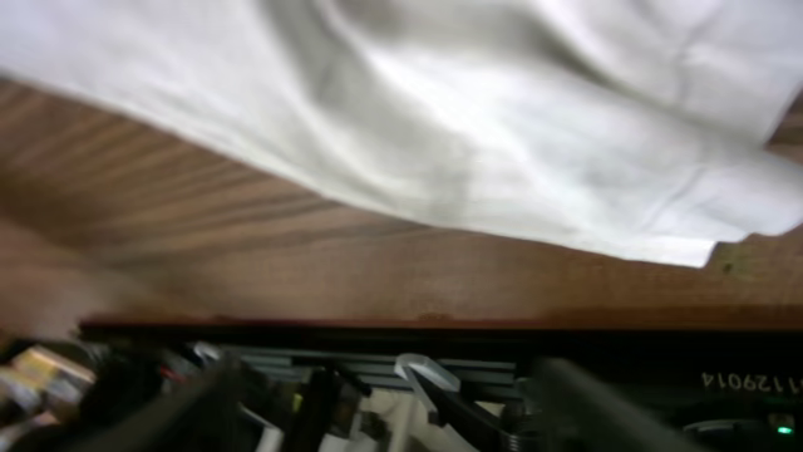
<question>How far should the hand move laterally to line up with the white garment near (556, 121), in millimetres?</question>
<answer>45 millimetres right</answer>
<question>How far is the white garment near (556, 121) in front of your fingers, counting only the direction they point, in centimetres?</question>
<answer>4.5 centimetres</answer>
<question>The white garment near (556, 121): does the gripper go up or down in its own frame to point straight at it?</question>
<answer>up</answer>
